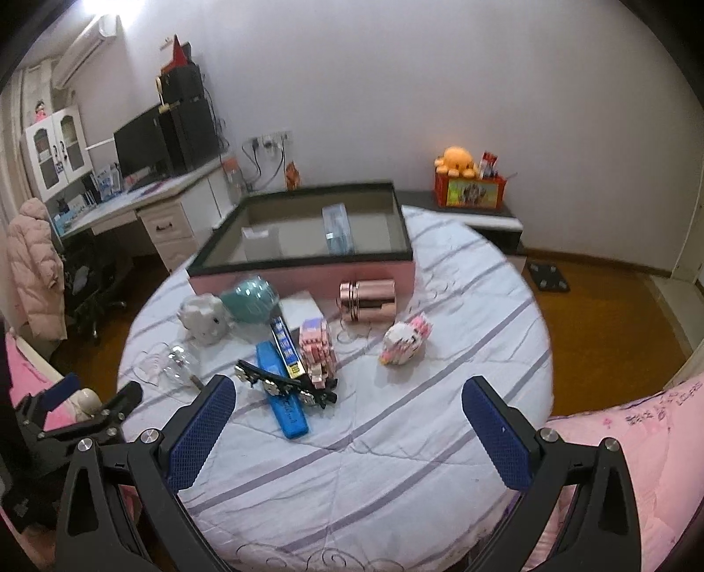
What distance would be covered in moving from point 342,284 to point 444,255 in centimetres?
16.8

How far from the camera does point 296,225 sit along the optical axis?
454 millimetres

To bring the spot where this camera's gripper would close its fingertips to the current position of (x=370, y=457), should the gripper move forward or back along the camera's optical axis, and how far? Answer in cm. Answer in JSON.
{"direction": "forward", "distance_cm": 5.1}

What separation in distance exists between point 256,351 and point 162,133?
1303mm

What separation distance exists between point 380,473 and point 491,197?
50.30 inches

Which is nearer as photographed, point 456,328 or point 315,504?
point 315,504

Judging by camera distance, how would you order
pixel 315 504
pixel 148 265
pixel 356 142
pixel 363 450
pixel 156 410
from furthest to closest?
pixel 148 265 > pixel 356 142 > pixel 156 410 > pixel 363 450 > pixel 315 504

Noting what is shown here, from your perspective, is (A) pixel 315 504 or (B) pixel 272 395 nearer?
(A) pixel 315 504

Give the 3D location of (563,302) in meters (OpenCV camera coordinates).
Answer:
(1.208, 0.007, 1.156)

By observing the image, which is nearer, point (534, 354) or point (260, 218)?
point (534, 354)

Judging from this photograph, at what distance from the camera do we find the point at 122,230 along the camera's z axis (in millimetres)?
1718

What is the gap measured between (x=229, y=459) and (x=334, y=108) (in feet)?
4.562

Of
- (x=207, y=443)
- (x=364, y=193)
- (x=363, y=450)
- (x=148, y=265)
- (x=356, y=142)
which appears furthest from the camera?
(x=148, y=265)

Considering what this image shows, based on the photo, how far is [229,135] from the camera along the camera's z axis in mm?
1192

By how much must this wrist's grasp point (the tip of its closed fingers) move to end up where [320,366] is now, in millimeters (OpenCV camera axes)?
(-22, 15, 83)

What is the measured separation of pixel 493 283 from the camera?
30.3 centimetres

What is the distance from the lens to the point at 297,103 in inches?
41.87

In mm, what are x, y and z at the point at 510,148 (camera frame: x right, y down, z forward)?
(850, -798, 1052)

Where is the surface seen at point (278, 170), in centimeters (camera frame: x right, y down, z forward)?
(-37.3, -71.6, 132.2)

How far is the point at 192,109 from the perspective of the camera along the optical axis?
90.6 cm

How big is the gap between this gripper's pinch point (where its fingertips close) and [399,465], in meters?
0.101

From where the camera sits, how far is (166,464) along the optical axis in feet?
0.178

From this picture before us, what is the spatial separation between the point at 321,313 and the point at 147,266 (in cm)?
236.8

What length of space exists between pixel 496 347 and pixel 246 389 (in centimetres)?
24.5

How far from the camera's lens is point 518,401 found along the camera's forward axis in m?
0.192

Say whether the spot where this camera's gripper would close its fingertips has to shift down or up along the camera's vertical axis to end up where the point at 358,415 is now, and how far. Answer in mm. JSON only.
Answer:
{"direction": "down", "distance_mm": 56}

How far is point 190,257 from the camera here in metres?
1.139
